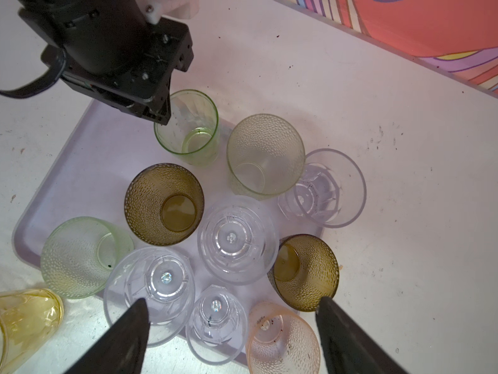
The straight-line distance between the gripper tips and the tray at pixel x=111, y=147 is 0.302 m.
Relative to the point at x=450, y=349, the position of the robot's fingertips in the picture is higher.
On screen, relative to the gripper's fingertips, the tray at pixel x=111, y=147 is higher.
